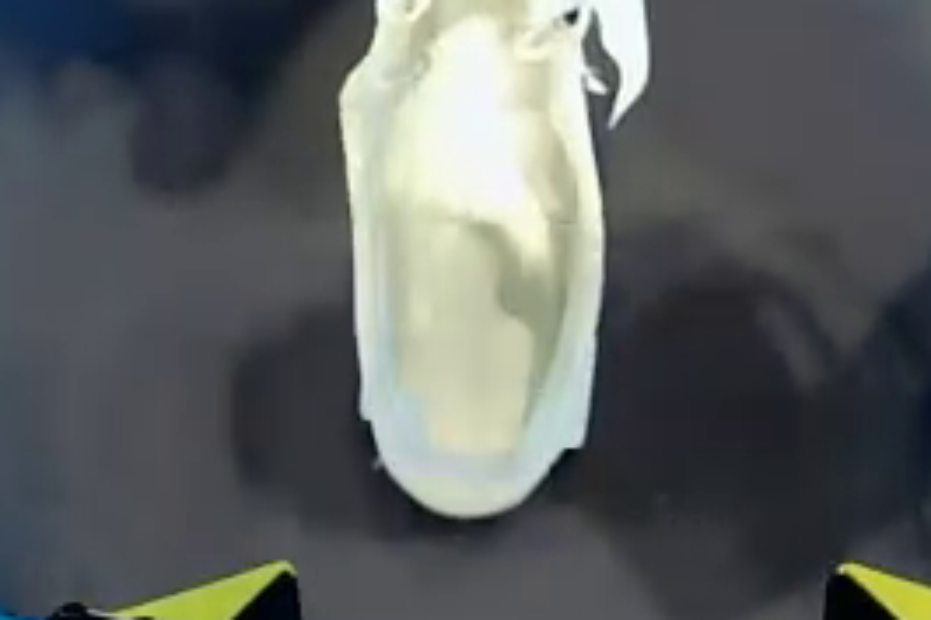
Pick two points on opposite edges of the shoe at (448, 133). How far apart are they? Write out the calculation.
Real span ≈ 7.2 cm
Endpoints: (342, 125), (593, 144)
Span in pixels = √((593 − 342)² + (144 − 125)²) = 252 px
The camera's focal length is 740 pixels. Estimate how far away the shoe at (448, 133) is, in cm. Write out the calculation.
Distance = focal length × real span / span in pixels = 740 × 7.2 / 252 = 21.1 cm
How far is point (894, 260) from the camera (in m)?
0.318
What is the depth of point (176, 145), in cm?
29.7
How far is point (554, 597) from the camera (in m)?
0.307
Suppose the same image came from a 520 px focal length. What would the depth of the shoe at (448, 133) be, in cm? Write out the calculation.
Distance = focal length × real span / span in pixels = 520 × 7.2 / 252 = 14.9 cm
